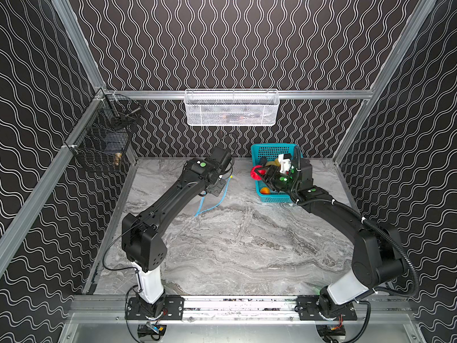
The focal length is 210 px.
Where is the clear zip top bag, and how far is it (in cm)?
(210, 201), 106.1 cm
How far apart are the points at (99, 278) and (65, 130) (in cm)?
56.4
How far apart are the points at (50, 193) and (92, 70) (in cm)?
52.8
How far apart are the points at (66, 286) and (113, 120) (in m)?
0.67
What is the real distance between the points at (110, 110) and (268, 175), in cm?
76.1
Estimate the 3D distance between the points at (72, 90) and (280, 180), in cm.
81.8
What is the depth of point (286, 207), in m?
1.03
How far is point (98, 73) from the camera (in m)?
0.88
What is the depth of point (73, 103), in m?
0.77
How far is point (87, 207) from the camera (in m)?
0.86
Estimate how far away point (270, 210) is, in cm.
101.9
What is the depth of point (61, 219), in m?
0.72
